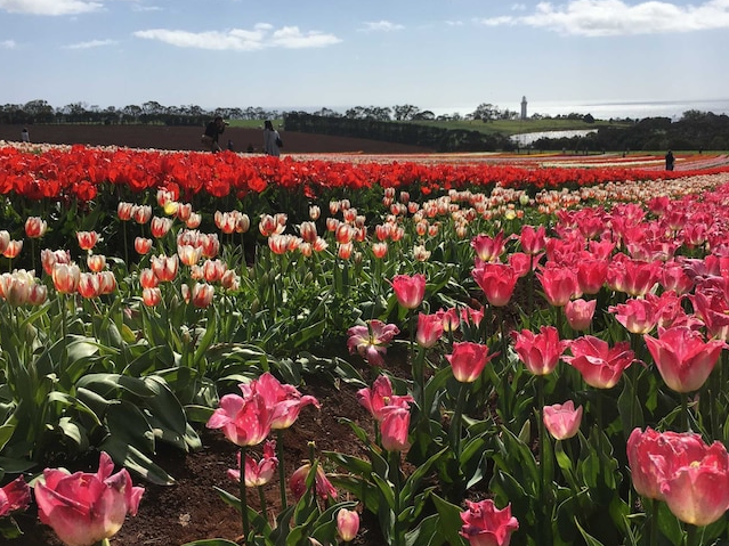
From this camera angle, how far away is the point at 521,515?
2.04 meters

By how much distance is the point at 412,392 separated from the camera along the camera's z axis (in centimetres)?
289

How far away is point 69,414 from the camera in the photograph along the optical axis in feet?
8.88

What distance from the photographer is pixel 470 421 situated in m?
2.79

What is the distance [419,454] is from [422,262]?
2880 millimetres

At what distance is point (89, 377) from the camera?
2.76 m

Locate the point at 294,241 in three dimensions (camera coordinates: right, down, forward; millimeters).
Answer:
(-440, -204, 4564)

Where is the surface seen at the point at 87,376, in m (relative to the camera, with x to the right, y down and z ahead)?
(-1.04, 0.39, 2.76)

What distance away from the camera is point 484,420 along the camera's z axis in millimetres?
2785

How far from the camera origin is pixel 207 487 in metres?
2.80

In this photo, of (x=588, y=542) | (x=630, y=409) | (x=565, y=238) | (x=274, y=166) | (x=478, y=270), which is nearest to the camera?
(x=588, y=542)

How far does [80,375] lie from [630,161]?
1720 inches

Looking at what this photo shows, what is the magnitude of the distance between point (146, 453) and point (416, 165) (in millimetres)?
10314

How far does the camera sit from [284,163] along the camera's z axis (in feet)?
30.4

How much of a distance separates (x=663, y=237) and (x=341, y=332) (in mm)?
2002

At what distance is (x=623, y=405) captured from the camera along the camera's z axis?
2206 millimetres

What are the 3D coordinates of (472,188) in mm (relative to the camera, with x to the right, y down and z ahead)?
(1937, -1507, 12586)

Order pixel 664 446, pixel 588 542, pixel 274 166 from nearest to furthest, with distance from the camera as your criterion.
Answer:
pixel 664 446 → pixel 588 542 → pixel 274 166

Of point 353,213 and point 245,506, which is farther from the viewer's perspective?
point 353,213

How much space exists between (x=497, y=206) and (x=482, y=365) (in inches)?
229

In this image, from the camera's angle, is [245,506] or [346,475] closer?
[245,506]

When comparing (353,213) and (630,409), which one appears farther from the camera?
(353,213)

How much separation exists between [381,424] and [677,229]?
362 cm
